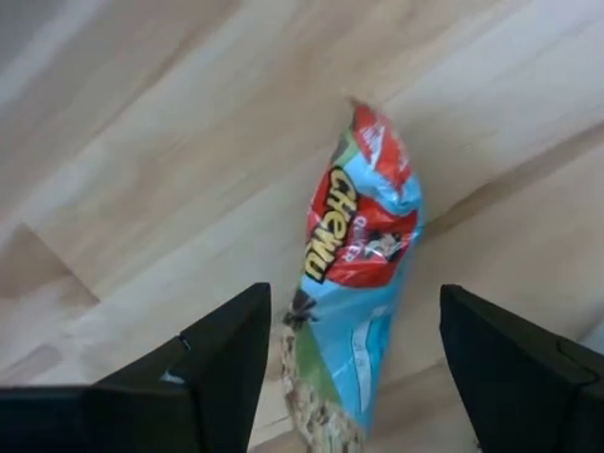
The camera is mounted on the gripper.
> Estimate the true distance between point (585, 184) and point (380, 135).
roughly 6.6 centimeters
> Find out if point (397, 410) is farther than 10 centimeters from the camera
Answer yes or no.
yes
> How far back from the lens is point (32, 76)?
roughly 12.0 centimeters
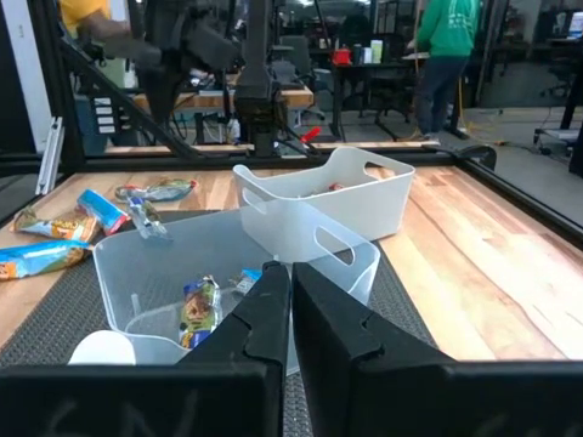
> Estimate the true distance between point (294, 236) and point (380, 247).
roughly 13.7 centimeters
> Find out if point (391, 80) is farther than 240 centimeters from the camera
Answer yes or no.
yes
> How far back from the lens is point (526, 166)?
roughly 309.6 centimeters
